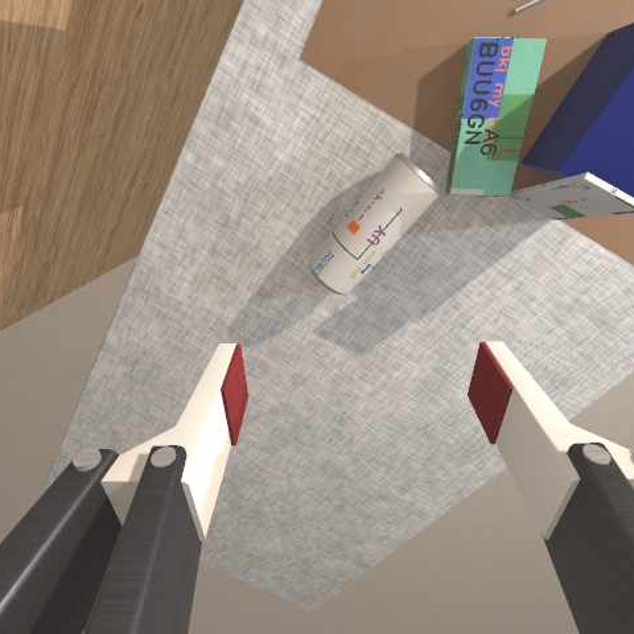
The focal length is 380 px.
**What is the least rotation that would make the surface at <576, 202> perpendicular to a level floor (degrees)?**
17

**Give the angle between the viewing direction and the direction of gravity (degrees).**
27

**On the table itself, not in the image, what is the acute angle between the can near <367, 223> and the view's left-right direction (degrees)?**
52

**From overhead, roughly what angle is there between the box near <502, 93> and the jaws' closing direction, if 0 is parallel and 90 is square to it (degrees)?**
88

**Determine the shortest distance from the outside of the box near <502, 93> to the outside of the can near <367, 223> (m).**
0.010

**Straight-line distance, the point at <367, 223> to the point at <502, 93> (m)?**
0.148

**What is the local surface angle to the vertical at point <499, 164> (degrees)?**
90

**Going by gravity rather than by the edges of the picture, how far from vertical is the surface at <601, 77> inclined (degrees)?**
0

